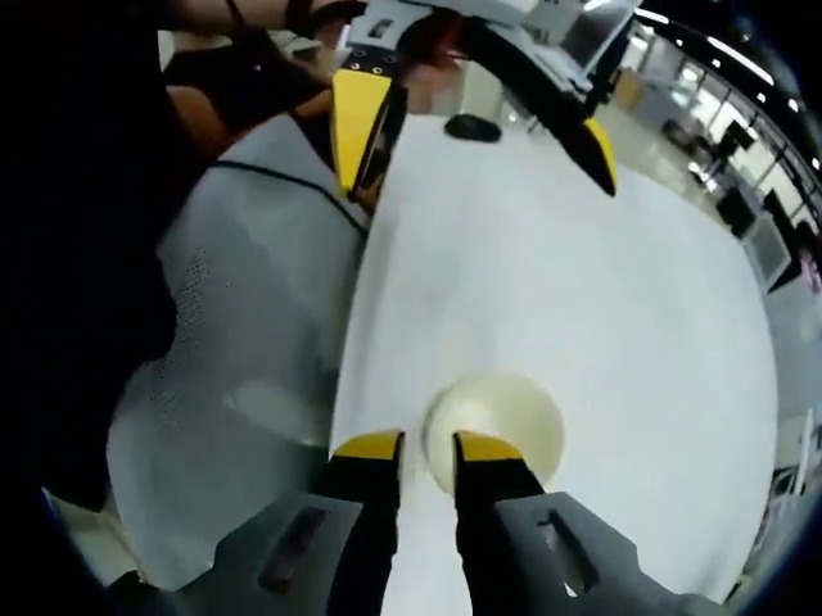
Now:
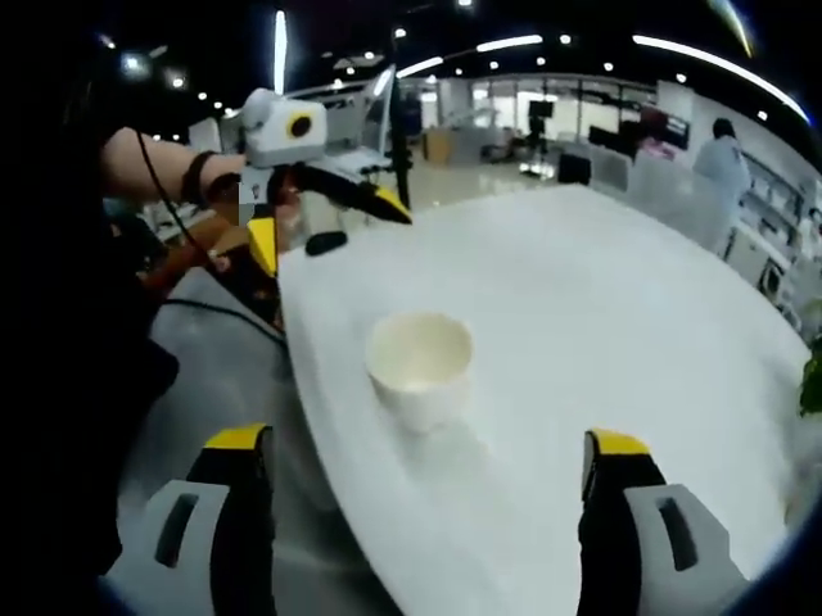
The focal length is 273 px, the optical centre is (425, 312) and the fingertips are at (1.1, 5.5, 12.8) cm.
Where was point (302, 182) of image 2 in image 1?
[472, 49]
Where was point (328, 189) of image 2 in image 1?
[511, 76]
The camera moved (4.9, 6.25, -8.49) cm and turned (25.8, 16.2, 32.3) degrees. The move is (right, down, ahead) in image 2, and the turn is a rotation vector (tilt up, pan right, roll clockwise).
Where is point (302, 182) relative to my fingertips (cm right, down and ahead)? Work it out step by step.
Match in image 1: (472, 49)
Lens distortion: too large to triangulate
Depth ≈ 24.0 cm
Right of the camera ≈ -12.8 cm
Down from the camera ≈ -13.5 cm
From the fingertips = (right, down, depth) - fingertips = (-12.8, -13.5, 24.0) - (1.1, 5.5, 12.8) = (-13.9, -19.0, 11.2) cm
Is that point where the fingertips would close? no
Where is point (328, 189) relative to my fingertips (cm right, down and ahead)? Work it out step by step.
Match in image 1: (511, 76)
Lens distortion: too large to triangulate
Depth ≈ 24.5 cm
Right of the camera ≈ -9.9 cm
Down from the camera ≈ -12.5 cm
From the fingertips = (right, down, depth) - fingertips = (-9.9, -12.5, 24.5) - (1.1, 5.5, 12.8) = (-11.0, -18.0, 11.7) cm
Is that point where the fingertips would close? no
